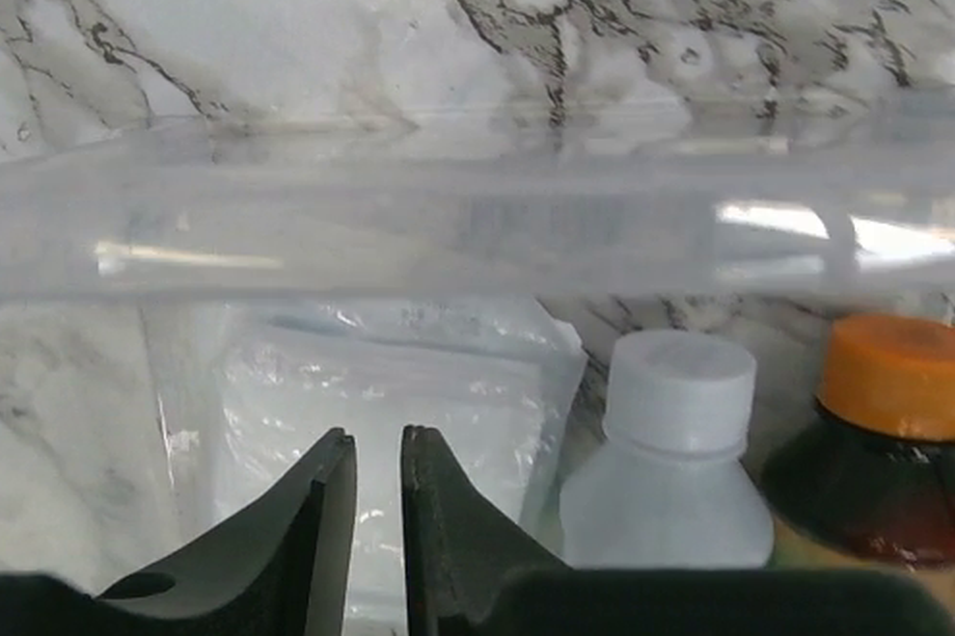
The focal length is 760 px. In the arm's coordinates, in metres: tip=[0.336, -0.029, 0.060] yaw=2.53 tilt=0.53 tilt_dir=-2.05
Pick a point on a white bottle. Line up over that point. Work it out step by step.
White bottle: at (666, 498)
Where the gripper would land: (394, 372)
Gap right in the picture ≈ 0.057 m
Gap up in the picture ≈ -0.012 m
Picture right, in the arm's axes = (cos(yaw), sin(yaw)) = (cos(2.53), sin(2.53)) = (-0.819, 0.574)
Picture up, in the arm's axes = (-sin(yaw), cos(yaw)) = (-0.574, -0.819)
Move = gap right × picture right + gap up × picture up = 0.057 × (-0.819, 0.574) + (-0.012) × (-0.574, -0.819) = (-0.040, 0.043) m
Goal = tip + move = (0.336, -0.029) + (-0.040, 0.043) = (0.296, 0.014) m
Distance to move = √((-0.040)² + 0.043²) = 0.059 m
Already lined up (within 0.02 m)? 0.059 ≥ 0.02, so no
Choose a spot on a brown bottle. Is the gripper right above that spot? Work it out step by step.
Brown bottle: at (873, 488)
Where the gripper would land: (394, 372)
Gap right in the picture ≈ 0.098 m
Gap up in the picture ≈ -0.009 m
Picture right, in the arm's axes = (cos(yaw), sin(yaw)) = (cos(2.53), sin(2.53)) = (-0.819, 0.574)
Picture up, in the arm's axes = (-sin(yaw), cos(yaw)) = (-0.574, -0.819)
Move = gap right × picture right + gap up × picture up = 0.098 × (-0.819, 0.574) + (-0.009) × (-0.574, -0.819) = (-0.075, 0.064) m
Goal = tip + move = (0.336, -0.029) + (-0.075, 0.064) = (0.261, 0.035) m
Distance to move = √((-0.075)² + 0.064²) = 0.099 m
Lined up (within 0.02 m)? 0.099 ≥ 0.02, so no
